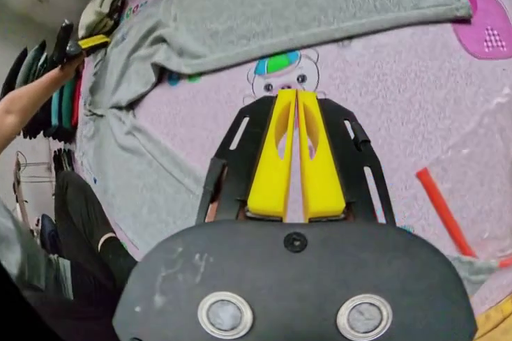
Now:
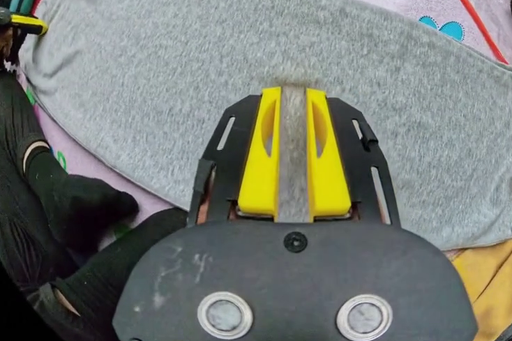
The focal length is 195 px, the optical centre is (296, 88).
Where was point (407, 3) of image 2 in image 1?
hidden
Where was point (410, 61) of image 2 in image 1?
hidden
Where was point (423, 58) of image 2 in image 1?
hidden
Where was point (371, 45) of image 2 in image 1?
hidden
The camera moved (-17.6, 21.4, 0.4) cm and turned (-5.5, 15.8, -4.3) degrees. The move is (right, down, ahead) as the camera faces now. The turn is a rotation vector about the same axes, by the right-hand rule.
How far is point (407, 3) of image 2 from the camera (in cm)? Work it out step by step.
Match in image 1: hidden, so can't triangulate
Depth: about 22.4 cm
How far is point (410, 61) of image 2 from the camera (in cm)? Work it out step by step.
Match in image 1: hidden, so can't triangulate
Depth: about 20.0 cm
